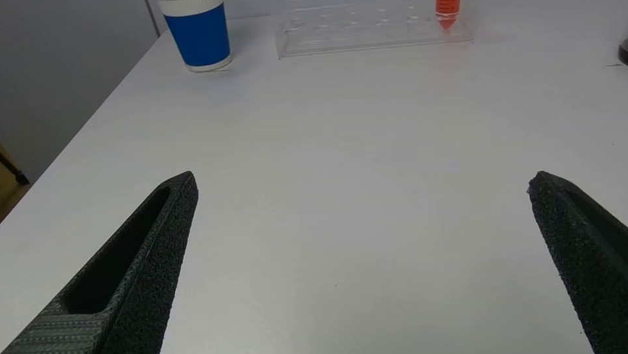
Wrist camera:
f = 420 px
How far into the scene is the spot at 284,268, counting from the camera (metres)? Leave out the unit.
0.272
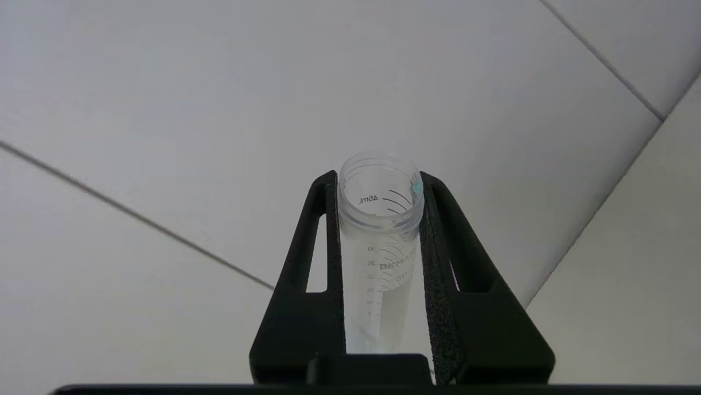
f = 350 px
How far into the scene is the spot at 68,174, counting from the camera (metres)? Leave out the unit.
0.321
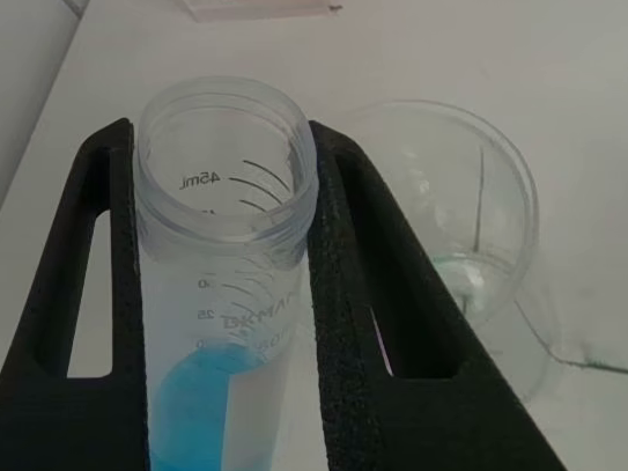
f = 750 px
How far into the scene is the spot at 309,448, counting from the camera (metres)? Leave out the unit.
0.322
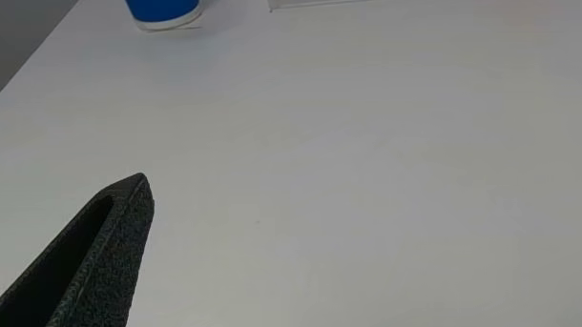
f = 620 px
How far into the scene is the spot at 13,243, counting from the camera (metres)? Leave out the unit.
0.345
